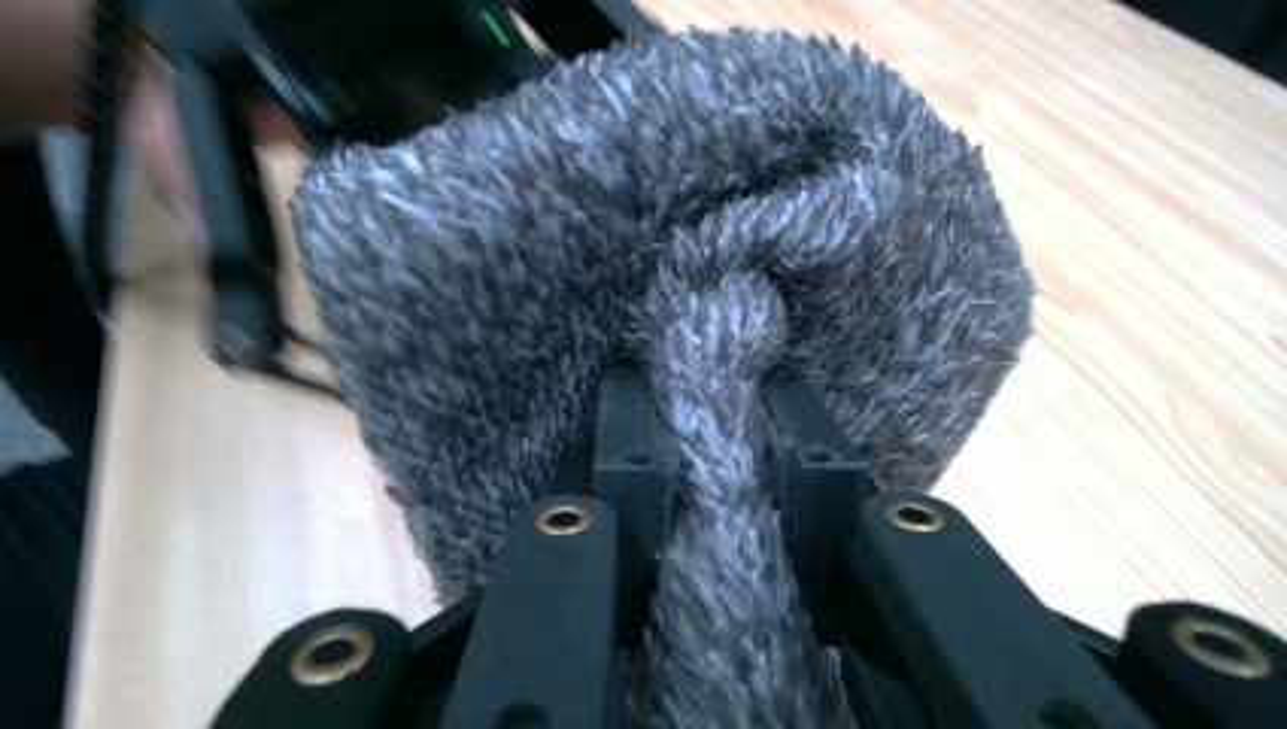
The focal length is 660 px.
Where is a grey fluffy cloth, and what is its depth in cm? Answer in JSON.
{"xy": [708, 211], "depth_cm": 8.5}
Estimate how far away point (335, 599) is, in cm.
19.2
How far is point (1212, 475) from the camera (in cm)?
22.0
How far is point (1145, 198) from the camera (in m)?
0.312
